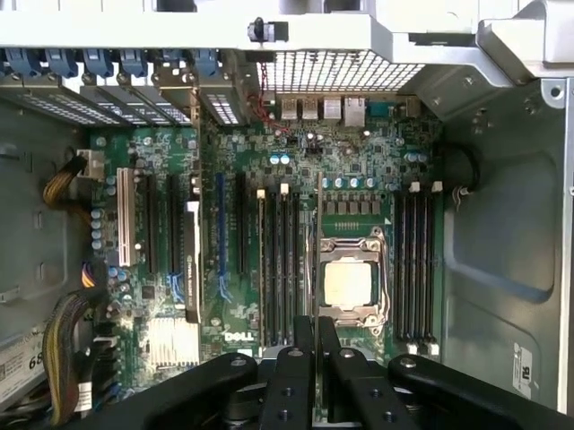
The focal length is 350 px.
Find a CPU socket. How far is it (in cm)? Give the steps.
Position in the image: (353, 287)
Opposite edges: (354, 238), (354, 325)
Apparent size = 325 − 238 = 87 px
True size ≈ 8.0 cm
Depth = focal length × true size ÷ apparent size = 350 × 8.0 ÷ 87 = 32.2 cm
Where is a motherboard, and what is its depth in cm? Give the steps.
Position in the image: (231, 230)
Opposite edges: (104, 262), (441, 223)
Apparent size = √((441 − 104)² + (262 − 223)²) = 339 px
True size ≈ 30.9 cm
Depth = focal length × true size ÷ apparent size = 350 × 30.9 ÷ 339 = 31.9 cm
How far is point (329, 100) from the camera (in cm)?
29.1
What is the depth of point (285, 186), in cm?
30.3
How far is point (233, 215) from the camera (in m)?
0.322
